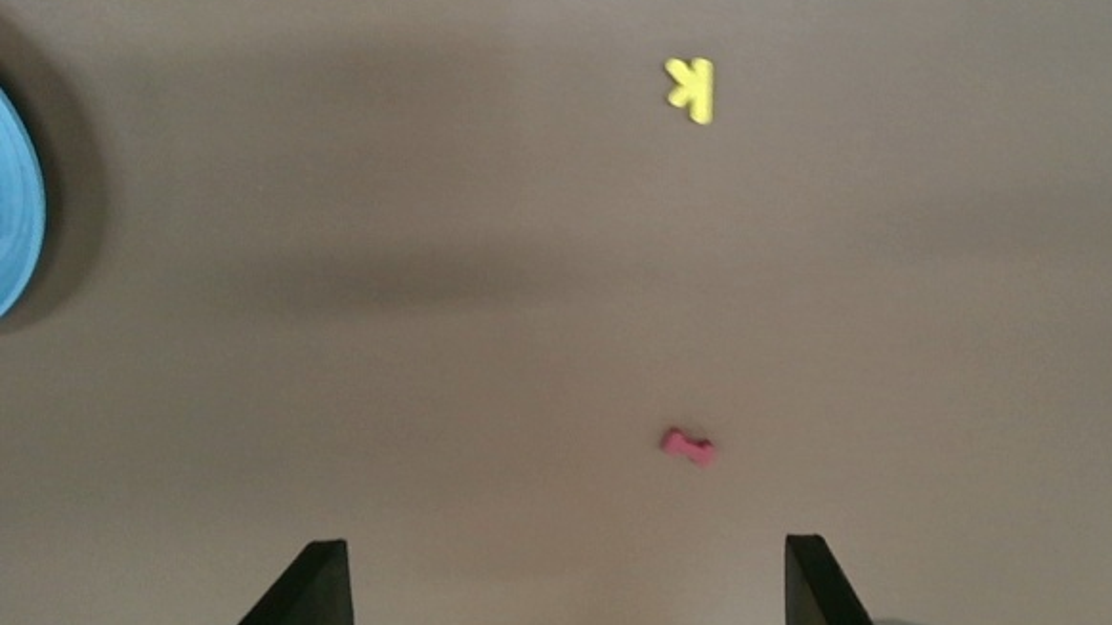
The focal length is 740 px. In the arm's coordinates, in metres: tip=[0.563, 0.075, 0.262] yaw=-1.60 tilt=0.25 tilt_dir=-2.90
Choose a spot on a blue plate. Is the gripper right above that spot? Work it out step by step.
Blue plate: pixel (23, 199)
Spot straight below the gripper: (557, 221)
Gap right in the picture ≈ -0.272 m
Gap up in the picture ≈ 0.023 m
Picture right, in the arm's axes = (cos(yaw), sin(yaw)) = (cos(-1.60), sin(-1.60)) = (-0.029, -1.000)
Picture up, in the arm's axes = (-sin(yaw), cos(yaw)) = (1.000, -0.029)
Move = gap right * picture right + gap up * picture up = -0.272 * (-0.029, -1.000) + 0.023 * (1.000, -0.029) = (0.031, 0.271) m
New position = tip + move = (0.563, 0.075) + (0.031, 0.271) = (0.594, 0.346) m
Length of the move = sqrt(0.031^2 + 0.271^2) = 0.273 m
Lined up (within 0.02 m)? 0.273 >= 0.02, so no
